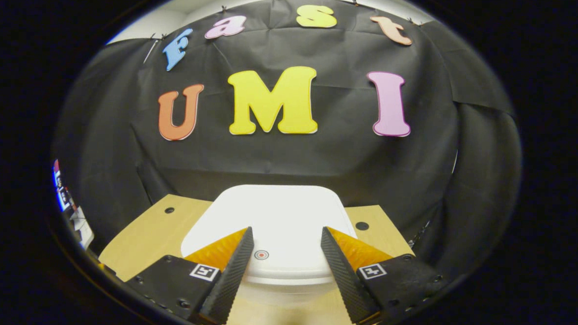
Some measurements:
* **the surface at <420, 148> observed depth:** 19.5 in.
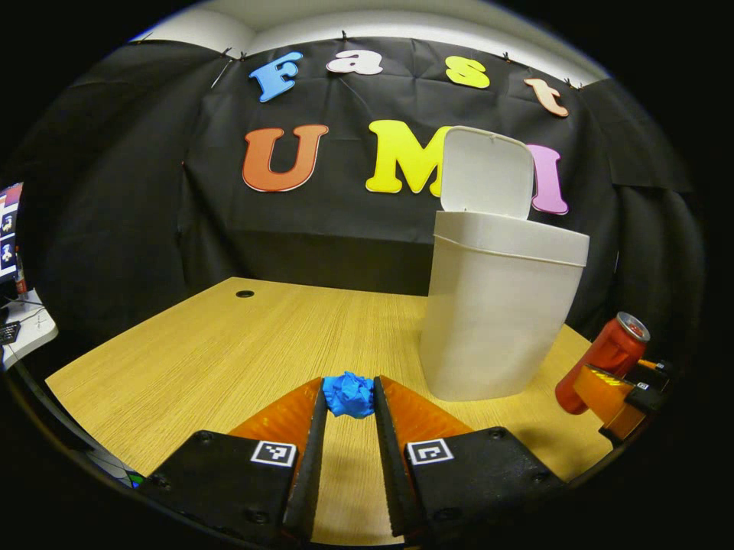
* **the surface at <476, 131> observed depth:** 12.7 in.
